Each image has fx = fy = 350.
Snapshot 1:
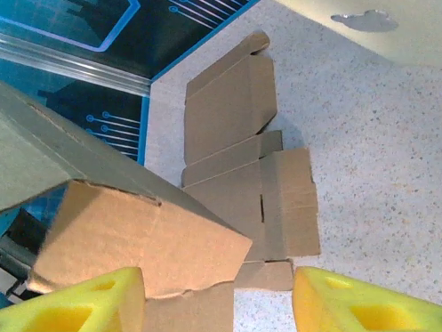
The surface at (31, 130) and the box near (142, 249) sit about 55 mm from each other.
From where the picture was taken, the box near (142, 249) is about 126 mm away.
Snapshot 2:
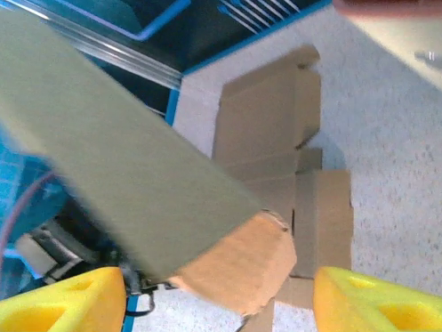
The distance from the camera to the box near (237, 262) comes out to 118 mm.
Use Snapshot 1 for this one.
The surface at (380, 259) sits 352 mm from the camera.
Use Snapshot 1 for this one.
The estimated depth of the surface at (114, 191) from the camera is 108 mm.
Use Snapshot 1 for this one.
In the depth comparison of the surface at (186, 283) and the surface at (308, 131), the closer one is the surface at (186, 283).
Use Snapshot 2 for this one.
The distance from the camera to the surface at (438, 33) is 222 mm.
